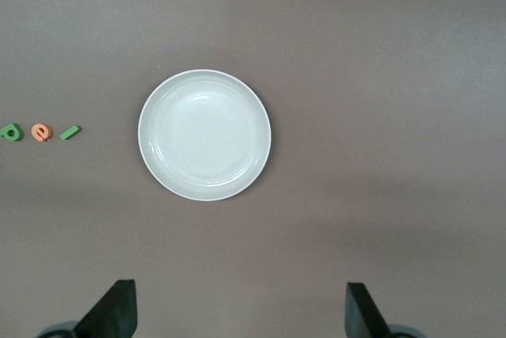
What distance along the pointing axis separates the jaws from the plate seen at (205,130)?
39.9 cm
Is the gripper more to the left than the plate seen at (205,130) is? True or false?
false
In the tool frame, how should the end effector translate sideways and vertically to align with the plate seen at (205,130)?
left by 8.2 cm / up by 6.0 cm
